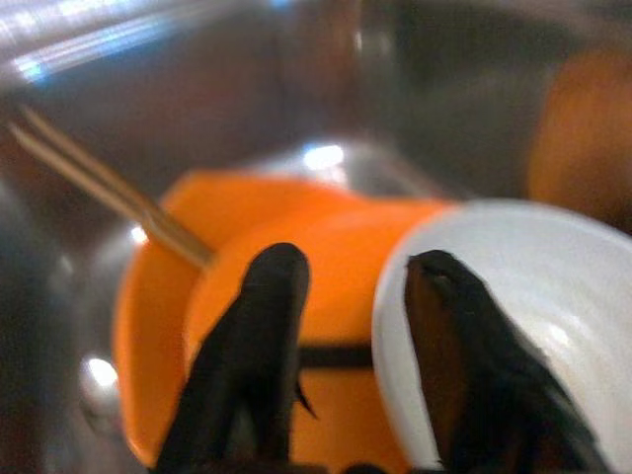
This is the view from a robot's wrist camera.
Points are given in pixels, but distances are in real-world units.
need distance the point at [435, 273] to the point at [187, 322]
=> Estimated: 17.0cm.
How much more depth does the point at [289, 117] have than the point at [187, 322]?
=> About 12.2cm.
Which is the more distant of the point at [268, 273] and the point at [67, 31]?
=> The point at [67, 31] is more distant.
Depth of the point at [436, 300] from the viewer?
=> Somewhere near 7.9cm.
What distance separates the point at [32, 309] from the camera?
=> Its depth is about 25.7cm.
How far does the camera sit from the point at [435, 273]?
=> Its depth is about 8.5cm.
